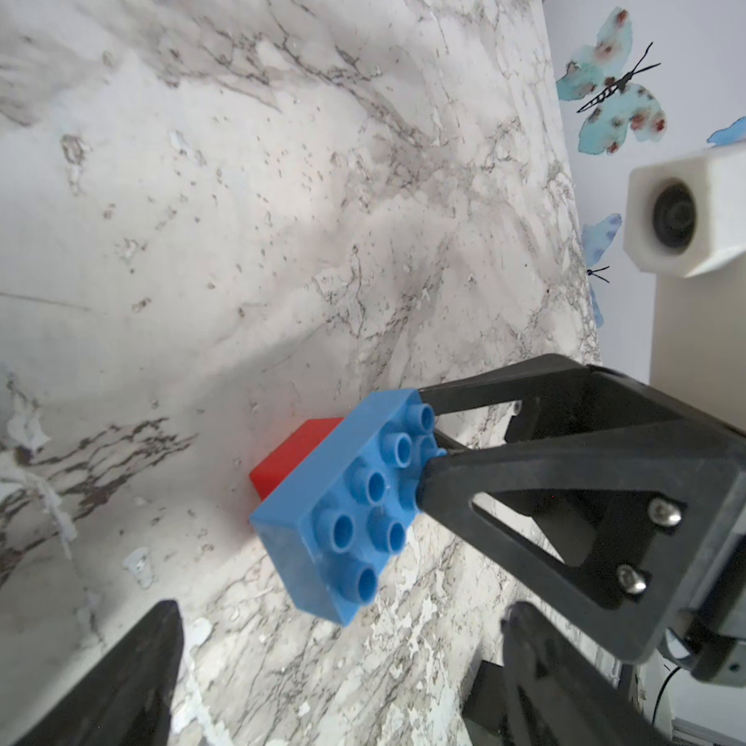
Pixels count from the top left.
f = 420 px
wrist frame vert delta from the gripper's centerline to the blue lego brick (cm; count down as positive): -1.4
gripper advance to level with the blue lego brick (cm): 1.9
